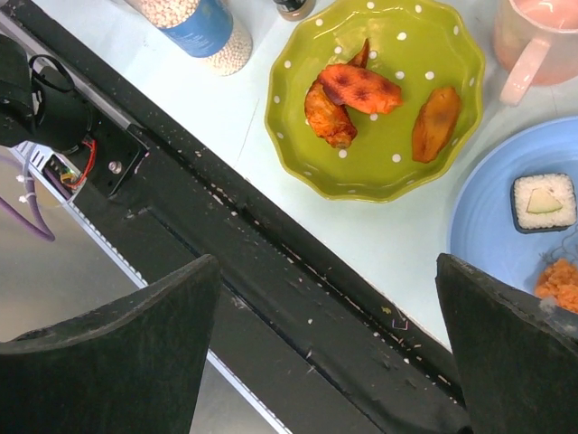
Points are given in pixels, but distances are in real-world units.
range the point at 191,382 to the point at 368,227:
0.250 m
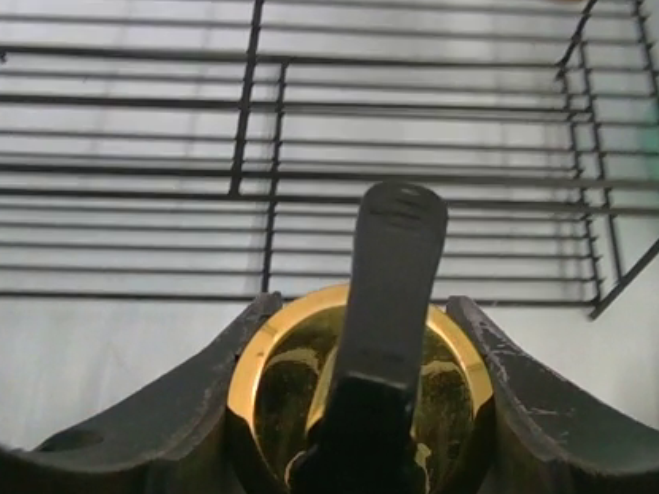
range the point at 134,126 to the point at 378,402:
0.444 m
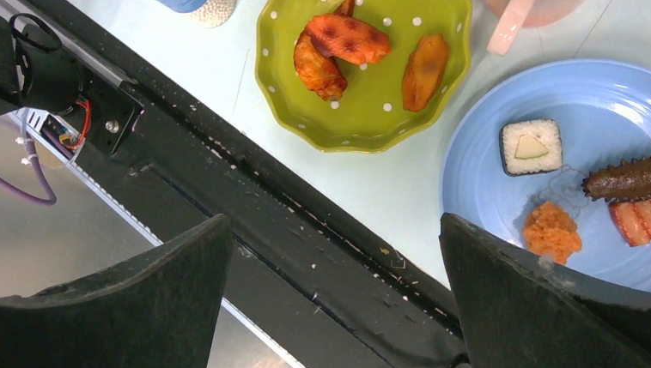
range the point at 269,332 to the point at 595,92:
0.354 m
